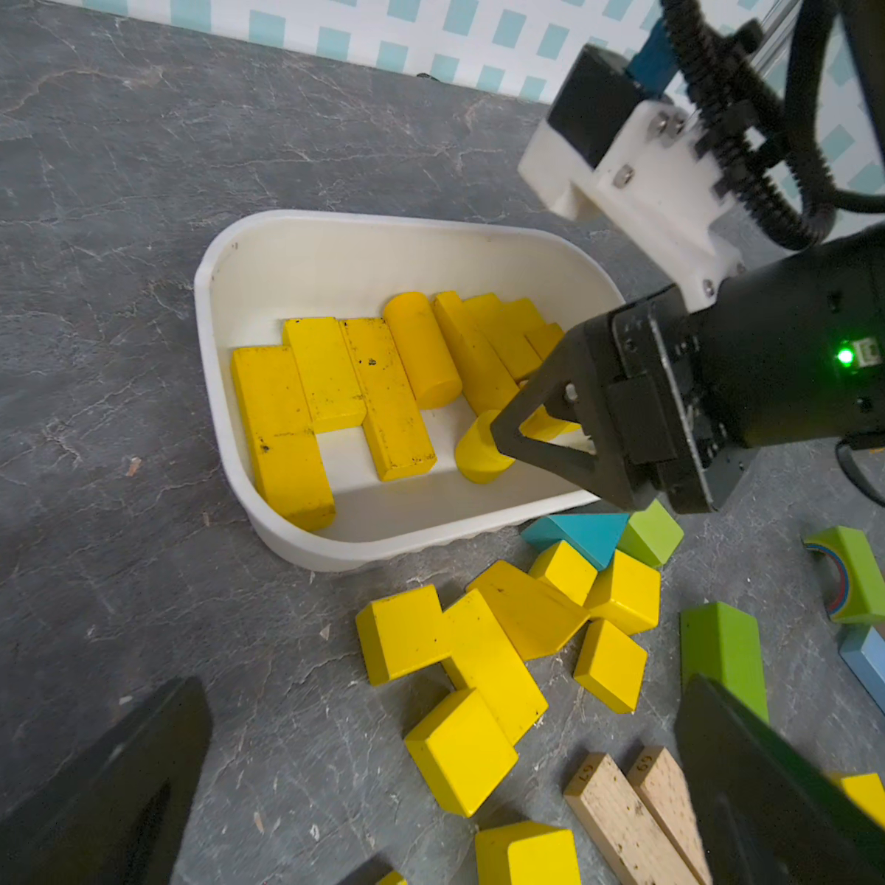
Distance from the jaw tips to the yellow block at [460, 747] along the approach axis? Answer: 6 cm.
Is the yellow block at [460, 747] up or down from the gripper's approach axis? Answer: Down.
